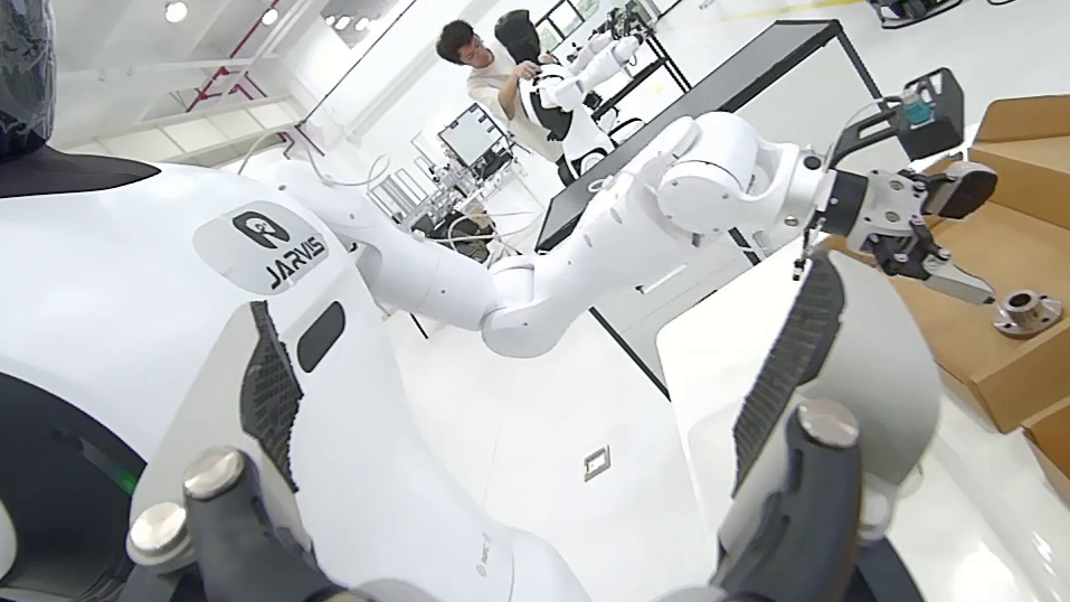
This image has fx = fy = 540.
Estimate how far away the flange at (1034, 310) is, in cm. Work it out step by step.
True size ≈ 5.9 cm
Endpoints: (994, 324), (1060, 302)
Size in the image = √((1060 - 994)² + (324 - 302)²) = 70 px
Depth = focal length · true size / size in the image = 540 · 5.9 / 70 = 45.5 cm
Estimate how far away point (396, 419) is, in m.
0.410
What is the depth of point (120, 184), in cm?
31.8
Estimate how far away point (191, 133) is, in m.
5.439
